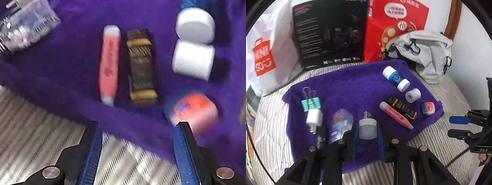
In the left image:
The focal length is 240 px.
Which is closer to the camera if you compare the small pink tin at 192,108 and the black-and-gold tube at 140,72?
the small pink tin
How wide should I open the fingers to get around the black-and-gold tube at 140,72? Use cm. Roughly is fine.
approximately 2 centimetres
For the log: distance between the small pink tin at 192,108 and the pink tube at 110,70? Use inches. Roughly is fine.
approximately 3 inches
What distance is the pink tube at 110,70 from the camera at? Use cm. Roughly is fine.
approximately 21 centimetres
